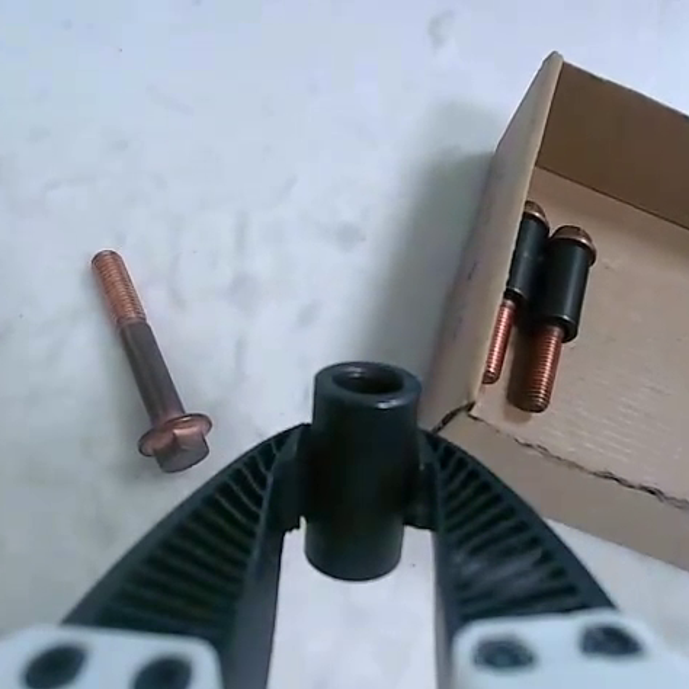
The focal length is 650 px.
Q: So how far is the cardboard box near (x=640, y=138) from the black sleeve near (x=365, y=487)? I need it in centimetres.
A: 20.5 cm
